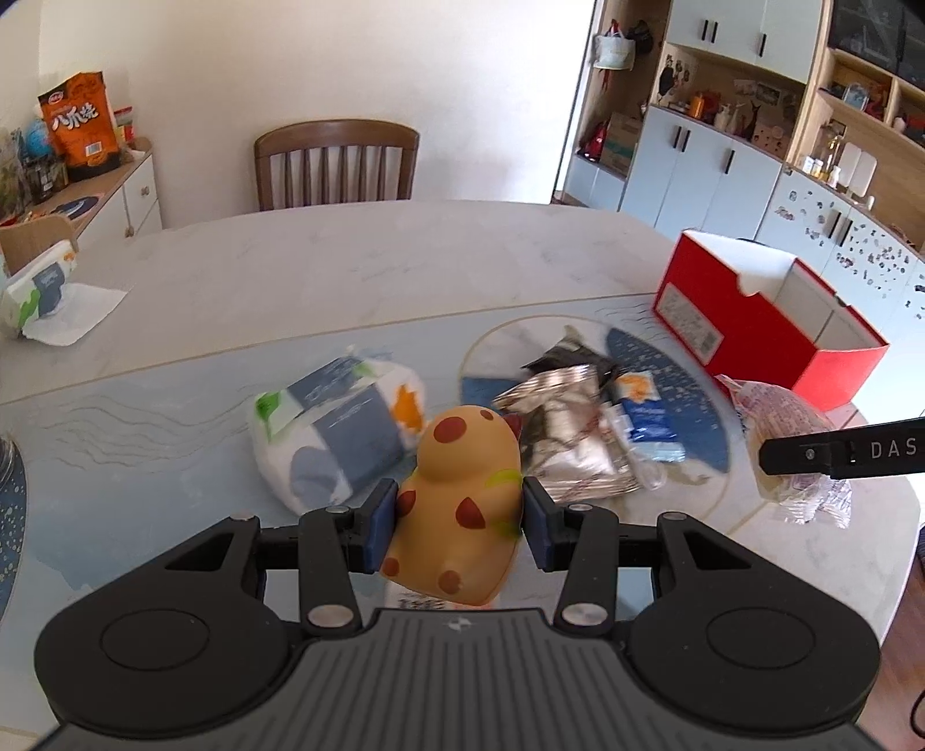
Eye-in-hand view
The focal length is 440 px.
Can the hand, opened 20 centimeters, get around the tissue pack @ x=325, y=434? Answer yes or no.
Yes.
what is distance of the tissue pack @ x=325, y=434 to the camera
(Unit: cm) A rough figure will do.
23
